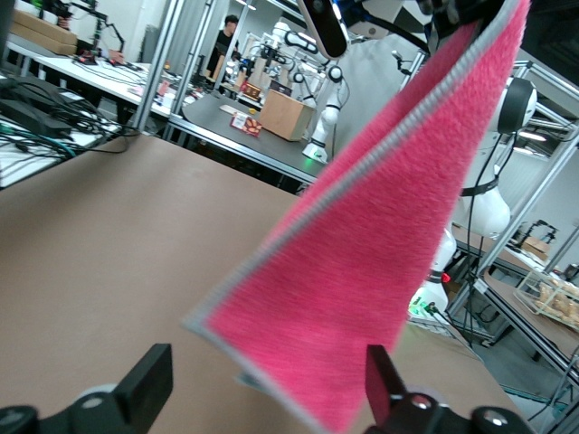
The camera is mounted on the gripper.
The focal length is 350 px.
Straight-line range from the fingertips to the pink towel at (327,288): 0.041m.
